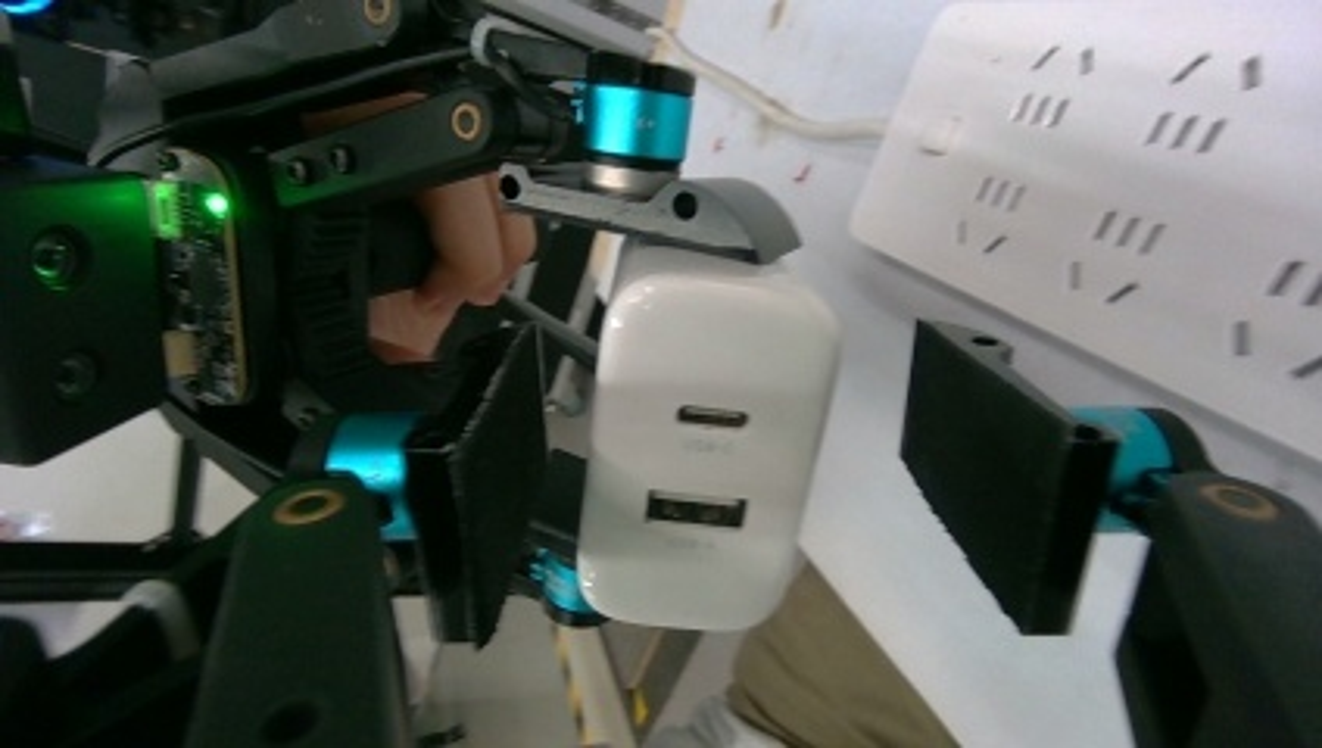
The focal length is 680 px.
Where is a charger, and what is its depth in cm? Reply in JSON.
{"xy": [718, 359], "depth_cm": 6.2}
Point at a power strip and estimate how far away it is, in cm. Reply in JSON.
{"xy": [1095, 188], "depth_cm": 17.7}
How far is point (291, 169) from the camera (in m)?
0.094
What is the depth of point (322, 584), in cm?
6.9
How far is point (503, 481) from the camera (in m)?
0.099
